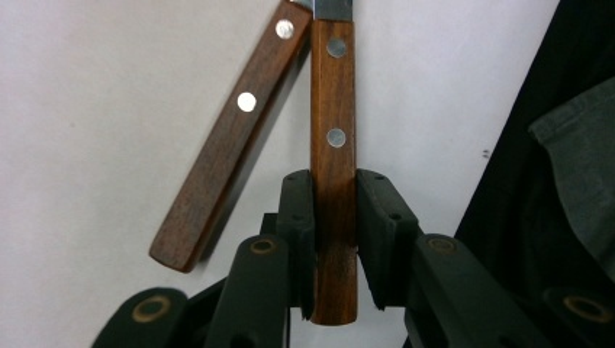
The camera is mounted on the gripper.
> Based on this photo, what's the distance between the spot at x=332, y=137 and pixel x=139, y=50?
Best guess: 7.9 cm.
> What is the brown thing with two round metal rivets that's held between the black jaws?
It is the wooden handle of a utensil or tool.
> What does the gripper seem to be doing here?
Grasping a wooden handle
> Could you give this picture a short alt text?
Black gripper holding one of two riveted wooden handles over a pale surface
> Determine the distance from pixel x=557, y=55 to pixel x=47, y=176.
approx 24.1 cm
> Could you check which is nearer to the camera, pixel x=112, y=279 or the spot at x=332, y=137?
The spot at x=332, y=137.
